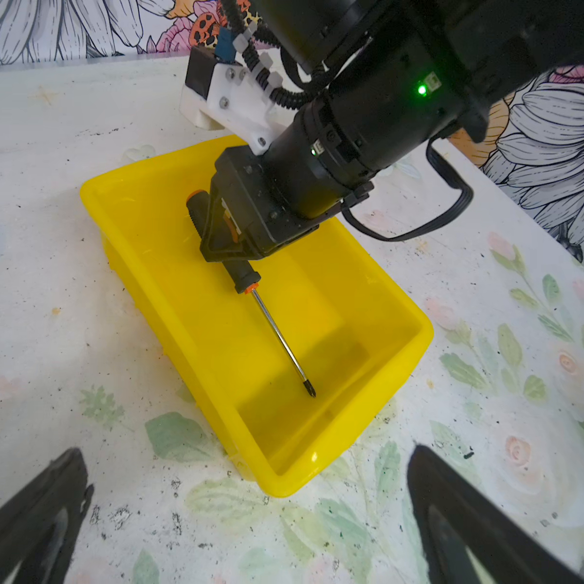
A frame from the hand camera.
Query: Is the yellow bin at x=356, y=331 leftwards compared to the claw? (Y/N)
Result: N
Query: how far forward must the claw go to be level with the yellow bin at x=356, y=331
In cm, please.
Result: 20
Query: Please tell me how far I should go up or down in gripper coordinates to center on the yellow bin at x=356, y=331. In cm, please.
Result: down 9
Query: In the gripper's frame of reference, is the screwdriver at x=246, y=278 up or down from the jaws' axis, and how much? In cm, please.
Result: down 4
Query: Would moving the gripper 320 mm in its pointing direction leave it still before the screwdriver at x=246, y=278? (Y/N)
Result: N
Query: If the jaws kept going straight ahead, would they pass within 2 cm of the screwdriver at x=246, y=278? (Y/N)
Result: N
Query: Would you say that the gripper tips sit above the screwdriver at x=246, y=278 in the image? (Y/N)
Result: N
